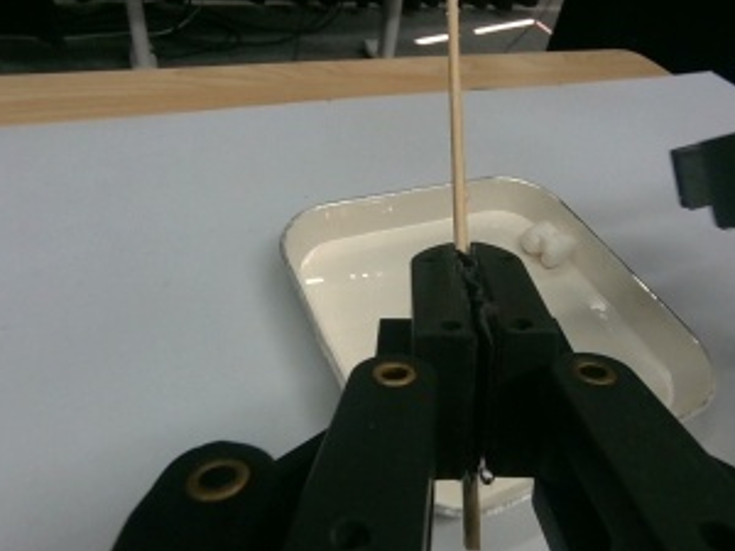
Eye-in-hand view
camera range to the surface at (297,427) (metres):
0.192
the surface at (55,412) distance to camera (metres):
0.188
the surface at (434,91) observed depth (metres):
0.420
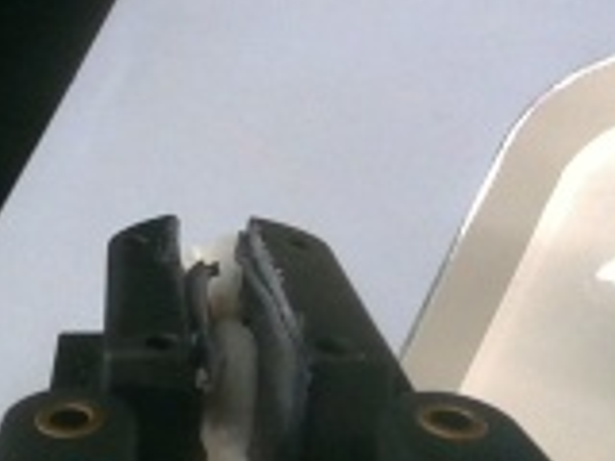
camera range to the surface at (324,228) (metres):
0.293
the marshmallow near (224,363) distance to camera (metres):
0.104
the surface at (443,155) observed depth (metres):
0.275
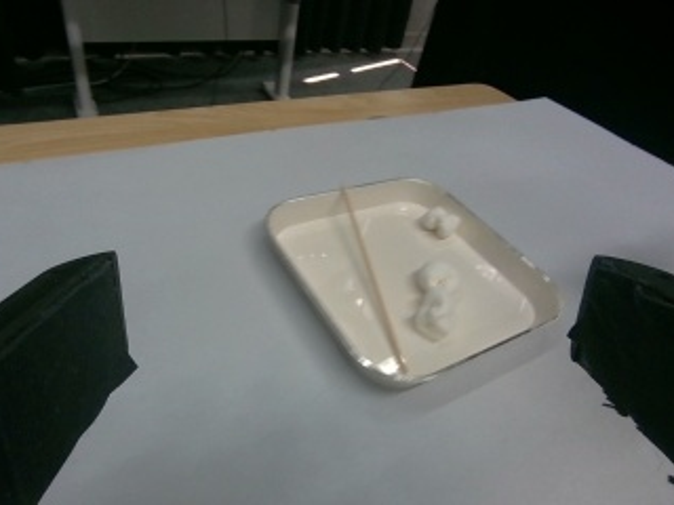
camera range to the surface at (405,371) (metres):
0.245
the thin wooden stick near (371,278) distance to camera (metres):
0.292
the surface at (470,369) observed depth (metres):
0.258
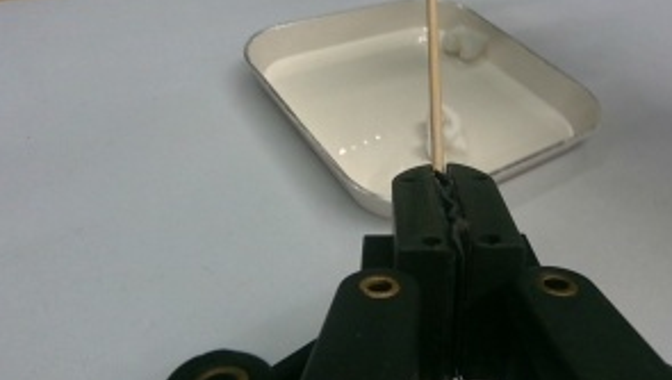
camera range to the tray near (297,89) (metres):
0.272
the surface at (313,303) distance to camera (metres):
0.184
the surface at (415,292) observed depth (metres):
0.069
